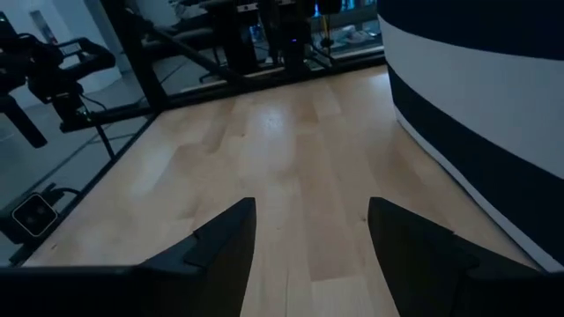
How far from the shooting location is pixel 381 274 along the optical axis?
0.231 meters

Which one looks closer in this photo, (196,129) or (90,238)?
(90,238)

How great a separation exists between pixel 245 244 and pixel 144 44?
0.728 metres

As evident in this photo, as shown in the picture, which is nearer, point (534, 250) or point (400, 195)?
point (534, 250)

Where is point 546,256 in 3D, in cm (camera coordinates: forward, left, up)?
(19.3, -17.9, -6.6)

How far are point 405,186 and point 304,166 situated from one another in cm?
13.2

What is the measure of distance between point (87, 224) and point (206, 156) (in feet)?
0.626

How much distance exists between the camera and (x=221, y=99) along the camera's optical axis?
0.744 m

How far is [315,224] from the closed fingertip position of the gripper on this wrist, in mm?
192

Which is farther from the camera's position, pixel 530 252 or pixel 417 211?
pixel 417 211

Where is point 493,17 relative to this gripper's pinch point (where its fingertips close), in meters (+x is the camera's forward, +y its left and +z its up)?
(0.058, -0.113, 0.103)

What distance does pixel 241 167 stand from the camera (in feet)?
1.391

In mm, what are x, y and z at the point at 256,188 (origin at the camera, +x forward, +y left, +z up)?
(369, 36, -37)

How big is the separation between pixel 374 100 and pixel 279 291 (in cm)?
40.9

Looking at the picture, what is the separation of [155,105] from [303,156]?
0.506 m

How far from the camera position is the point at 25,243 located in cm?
35.1

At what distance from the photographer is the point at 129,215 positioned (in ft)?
1.239

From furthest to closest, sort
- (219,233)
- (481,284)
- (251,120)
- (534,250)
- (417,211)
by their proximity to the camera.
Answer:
1. (251,120)
2. (417,211)
3. (534,250)
4. (219,233)
5. (481,284)

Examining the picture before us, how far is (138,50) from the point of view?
670mm

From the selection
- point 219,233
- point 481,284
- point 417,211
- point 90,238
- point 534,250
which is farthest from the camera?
point 90,238

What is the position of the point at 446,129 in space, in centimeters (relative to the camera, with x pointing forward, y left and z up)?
(27.3, -15.6, 3.0)

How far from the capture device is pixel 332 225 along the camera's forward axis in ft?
0.945

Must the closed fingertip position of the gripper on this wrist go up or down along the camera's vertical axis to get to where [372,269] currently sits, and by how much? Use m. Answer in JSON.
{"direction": "down", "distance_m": 0.073}

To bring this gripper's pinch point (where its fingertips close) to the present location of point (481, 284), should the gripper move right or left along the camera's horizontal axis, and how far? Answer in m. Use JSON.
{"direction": "right", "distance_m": 0.026}

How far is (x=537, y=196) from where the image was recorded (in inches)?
7.01

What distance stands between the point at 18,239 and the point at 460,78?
1.656 ft

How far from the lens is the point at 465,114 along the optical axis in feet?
0.750
